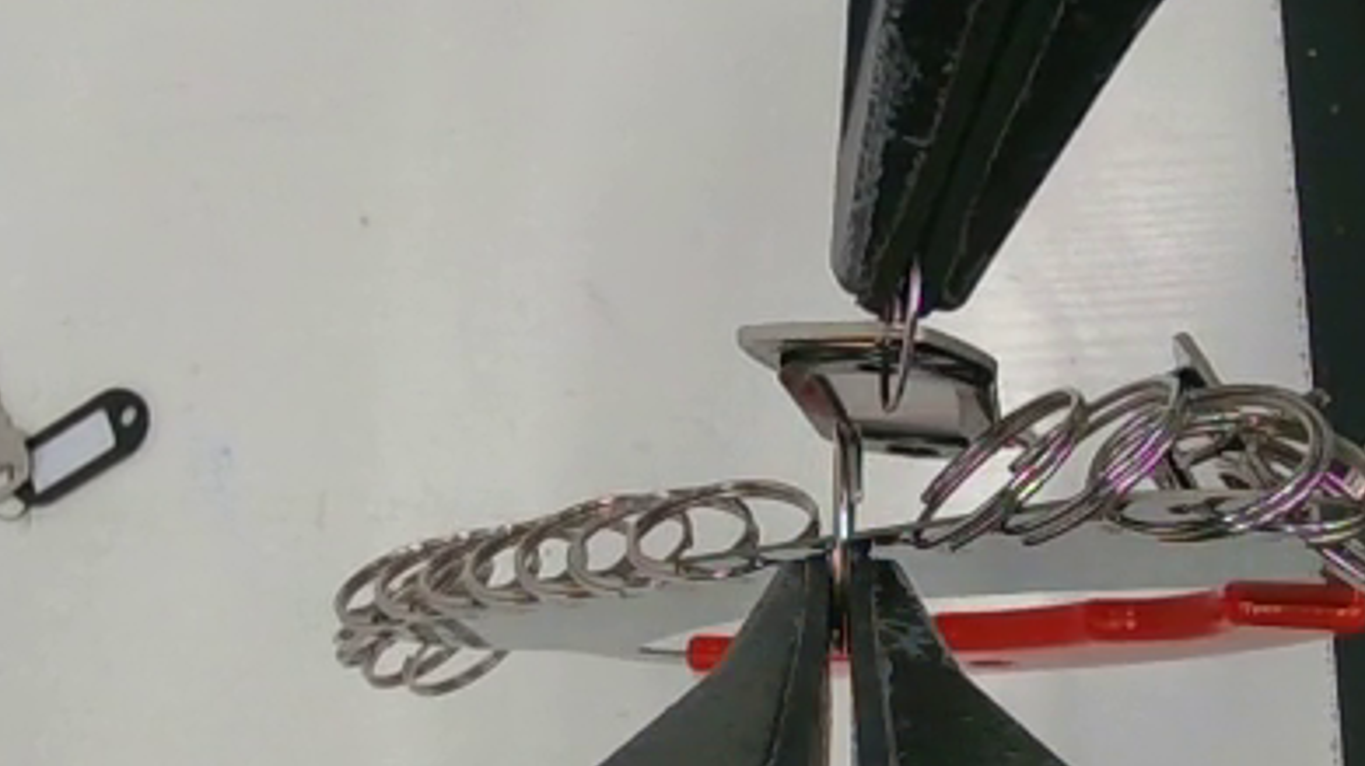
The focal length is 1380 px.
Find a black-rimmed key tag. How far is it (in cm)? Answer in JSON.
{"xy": [103, 428], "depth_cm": 40.0}
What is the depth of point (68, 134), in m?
0.425
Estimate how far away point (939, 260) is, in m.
0.121
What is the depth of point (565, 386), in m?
0.375
